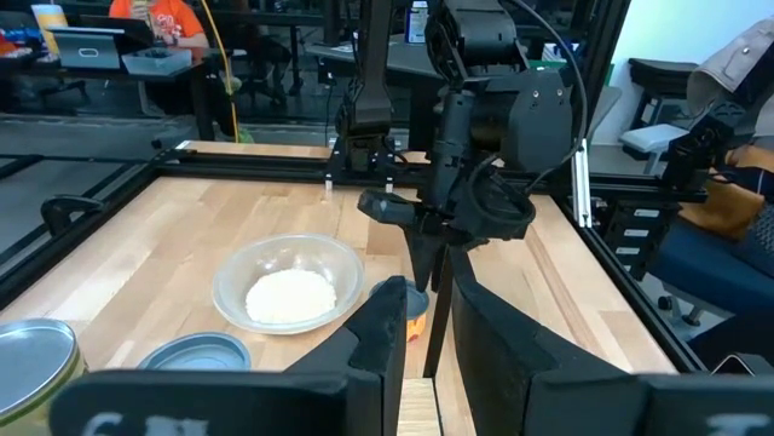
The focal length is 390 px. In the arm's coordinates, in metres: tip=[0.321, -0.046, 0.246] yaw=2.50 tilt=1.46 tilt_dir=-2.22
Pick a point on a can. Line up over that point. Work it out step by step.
Can: at (41, 357)
Going straight down, the gripper lands: below the picture
Error right in the picture ≈ -0.191 m
Error up in the picture ≈ 0.065 m
Picture right, in the arm's axes = (cos(yaw), sin(yaw)) = (cos(2.50), sin(2.50)) = (-0.801, 0.598)
Picture up, in the arm's axes = (-sin(yaw), cos(yaw)) = (-0.598, -0.801)
Move = error right × picture right + error up × picture up = -0.191 × (-0.801, 0.598) + 0.065 × (-0.598, -0.801) = (0.114, -0.166) m
Goal = tip + move = (0.321, -0.046) + (0.114, -0.166) = (0.435, -0.212) m
Distance to move = √(0.114² + (-0.166)²) = 0.201 m
Lined up before moving (within 0.02 m)? 0.201 ≥ 0.02, so no
